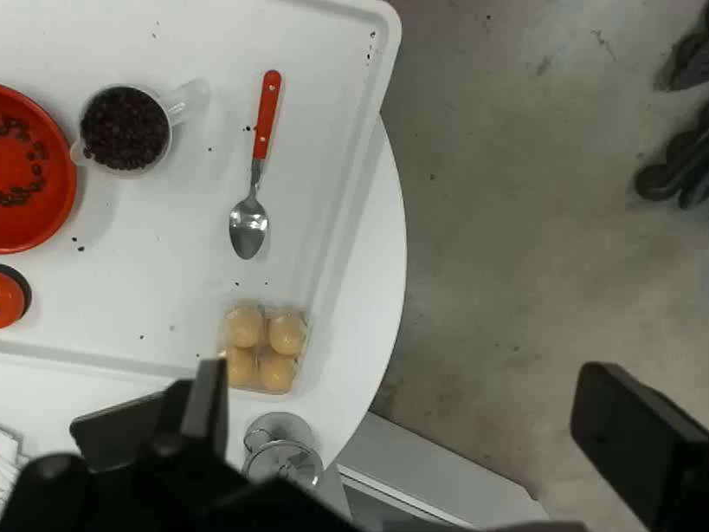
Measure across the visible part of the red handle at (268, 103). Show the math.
Physical span ≈ 8.6 cm
Edge pixels: (260, 158), (273, 70)
Span in pixels = √((273 - 260)² + (158 - 70)²) = 89 px
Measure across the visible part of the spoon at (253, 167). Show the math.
Physical span ≈ 16.4 cm
Edge pixels: (245, 259), (259, 101)
Span in pixels = √((259 - 245)² + (259 - 101)²) = 159 px
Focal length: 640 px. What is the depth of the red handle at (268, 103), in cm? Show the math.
Depth = focal length · physical span / span in pixels = 640 · 8.6 / 89 = 61.8 cm
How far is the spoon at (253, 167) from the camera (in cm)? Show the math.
Depth = focal length · physical span / span in pixels = 640 · 16.4 / 159 = 66.0 cm
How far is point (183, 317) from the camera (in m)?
0.735
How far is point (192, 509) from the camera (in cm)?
9.9
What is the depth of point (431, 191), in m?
1.457
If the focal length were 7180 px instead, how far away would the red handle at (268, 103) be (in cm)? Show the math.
Depth = focal length · physical span / span in pixels = 7180 · 8.6 / 89 = 693.8 cm
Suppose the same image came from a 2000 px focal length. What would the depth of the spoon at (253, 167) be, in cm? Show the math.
Depth = focal length · physical span / span in pixels = 2000 · 16.4 / 159 = 206.3 cm
